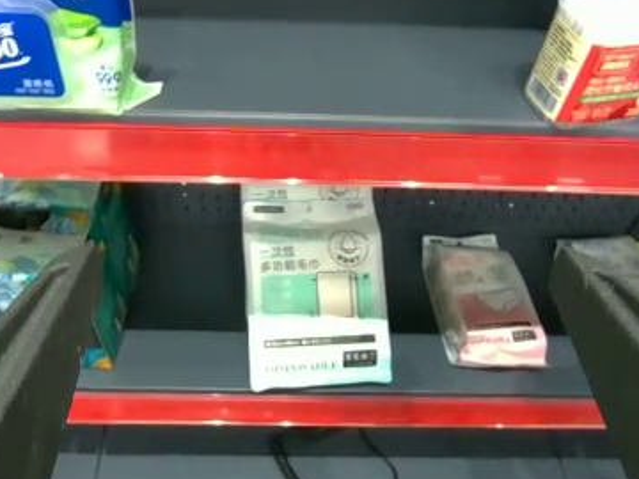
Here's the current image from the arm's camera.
(1) Is the width of the pink packet at pixel x=483, y=300 above 200 millimetres? Yes or no?
Solution: No
(2) Tell me the distance from the camera to the pink packet at pixel x=483, y=300.
Solution: Roughly 769 millimetres
(3) Need depth of the white-and-green packet at pixel x=320, y=282 from the camera.
Solution: Roughly 717 millimetres
